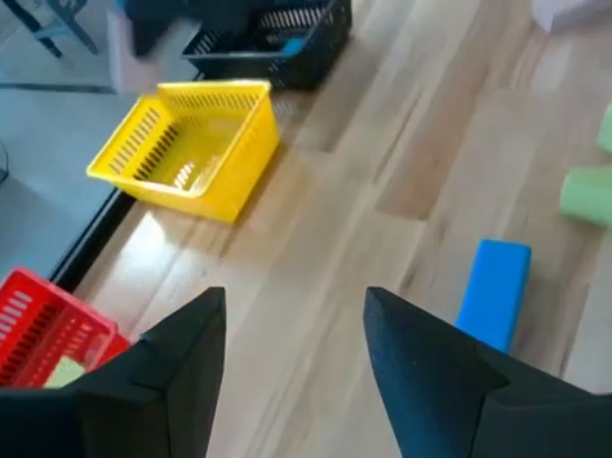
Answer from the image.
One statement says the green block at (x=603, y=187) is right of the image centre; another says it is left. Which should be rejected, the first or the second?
the second
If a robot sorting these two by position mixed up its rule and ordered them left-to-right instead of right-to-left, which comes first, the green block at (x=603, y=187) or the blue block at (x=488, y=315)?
the blue block
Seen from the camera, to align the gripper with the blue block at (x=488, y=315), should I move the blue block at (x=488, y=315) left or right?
left
